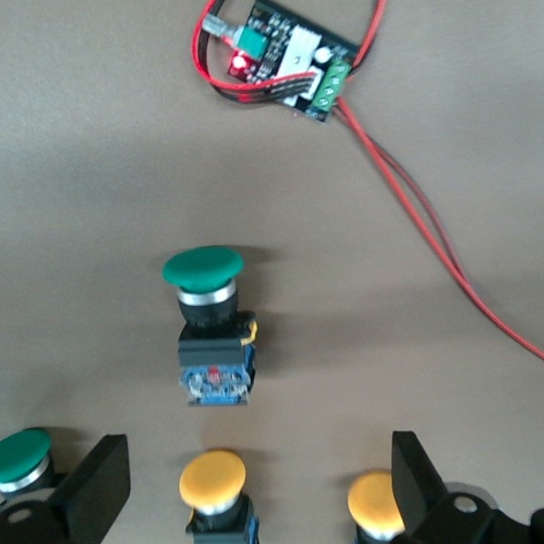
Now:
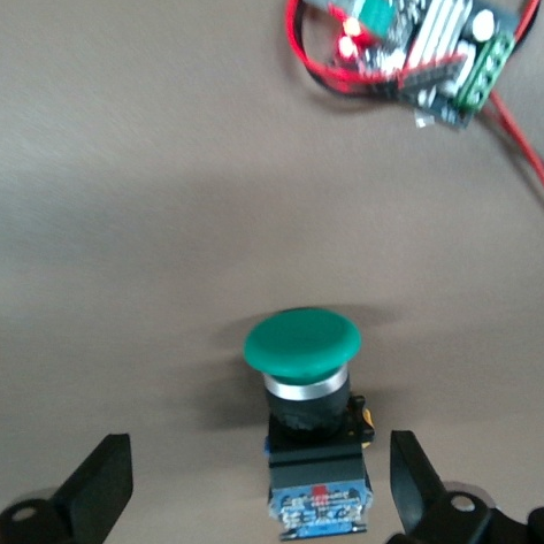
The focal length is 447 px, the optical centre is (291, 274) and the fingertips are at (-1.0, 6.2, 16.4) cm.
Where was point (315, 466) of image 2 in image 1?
[210, 353]
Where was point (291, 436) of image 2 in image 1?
[194, 332]
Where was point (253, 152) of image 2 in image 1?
[176, 133]
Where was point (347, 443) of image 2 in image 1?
[232, 338]
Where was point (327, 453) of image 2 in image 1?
[218, 344]
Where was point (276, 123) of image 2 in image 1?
[192, 114]
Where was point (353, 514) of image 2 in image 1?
[237, 391]
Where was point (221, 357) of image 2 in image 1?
[154, 278]
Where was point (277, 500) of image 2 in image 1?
[184, 376]
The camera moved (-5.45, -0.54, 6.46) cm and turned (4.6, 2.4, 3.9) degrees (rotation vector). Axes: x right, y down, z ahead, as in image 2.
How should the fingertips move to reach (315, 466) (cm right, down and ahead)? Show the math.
Match in image 1: (210, 353)
Lens distortion: small
Without the rotation = (210, 353) rotated by (-4.6, -2.4, -3.9) degrees = (196, 398)
Disparity in x = 196 - 315 = -119 px
Pixels from centre = 196 - 291 = -95 px
Depth = (focal length * move right - pixels from centre * move ahead) / disparity = (447 * (-5.45) - (-95) * 6.46) / (-119) = (-2436.15 - (-613.7)) / (-119) = -1822.45 / (-119) = 15.3 cm
Right of the camera = (x - centre x) * depth / focal length = (315 - 291) * 15.3 / 447 = 0.8 cm
Down from the camera = (y - centre y) * depth / focal length = (466 - 274) * 15.3 / 447 = 6.6 cm
From the fingertips = (right, down, depth) - fingertips = (0.8, 6.6, 15.3) - (-1.0, 6.2, 16.4) = (1.8, 0.4, -1.1) cm
Is that point where the fingertips would close? yes
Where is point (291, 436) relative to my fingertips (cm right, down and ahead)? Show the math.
Match in image 1: (194, 332)
Lens distortion: small
Without the rotation = (194, 332) rotated by (-4.6, -2.4, -3.9) degrees = (178, 377)
Disparity in x = 178 - 291 = -113 px
Pixels from centre = 178 - 291 = -113 px
Depth = (focal length * move right - pixels from centre * move ahead) / disparity = (447 * (-5.45) - (-113) * 6.46) / (-113) = (-2436.15 - (-729.98)) / (-113) = -1706.17 / (-113) = 15.1 cm
Right of the camera = (x - centre x) * depth / focal length = (291 - 291) * 15.1 / 447 = 0.0 cm
Down from the camera = (y - centre y) * depth / focal length = (436 - 274) * 15.1 / 447 = 5.5 cm
From the fingertips = (right, down, depth) - fingertips = (0.0, 5.5, 15.1) - (-1.0, 6.2, 16.4) = (1.0, -0.7, -1.3) cm
Is that point where the fingertips would close? yes
